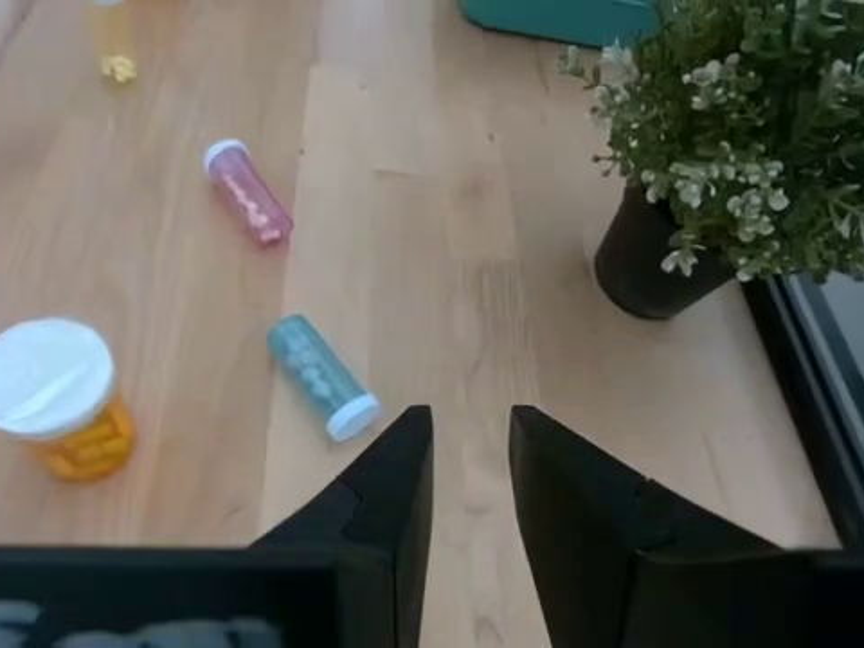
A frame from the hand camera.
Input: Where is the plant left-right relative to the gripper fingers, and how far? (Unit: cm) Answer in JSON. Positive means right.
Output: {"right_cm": 14}
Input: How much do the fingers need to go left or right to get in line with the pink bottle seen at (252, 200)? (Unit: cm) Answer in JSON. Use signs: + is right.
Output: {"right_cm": -10}
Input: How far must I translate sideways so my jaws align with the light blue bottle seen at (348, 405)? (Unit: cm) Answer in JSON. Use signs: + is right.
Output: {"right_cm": -4}
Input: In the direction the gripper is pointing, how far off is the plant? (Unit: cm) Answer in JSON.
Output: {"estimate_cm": 14}
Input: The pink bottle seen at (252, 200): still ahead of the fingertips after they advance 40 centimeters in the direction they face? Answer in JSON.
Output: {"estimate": false}
